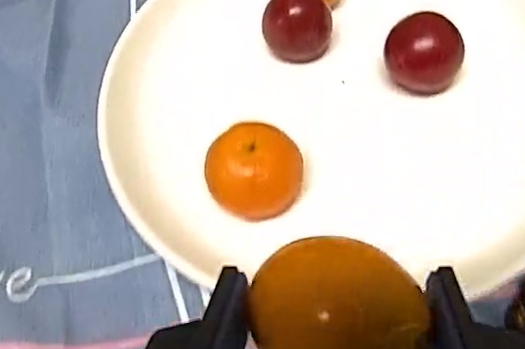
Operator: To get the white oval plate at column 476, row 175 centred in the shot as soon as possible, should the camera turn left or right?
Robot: right
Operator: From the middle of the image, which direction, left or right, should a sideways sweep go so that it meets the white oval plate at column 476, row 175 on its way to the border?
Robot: right
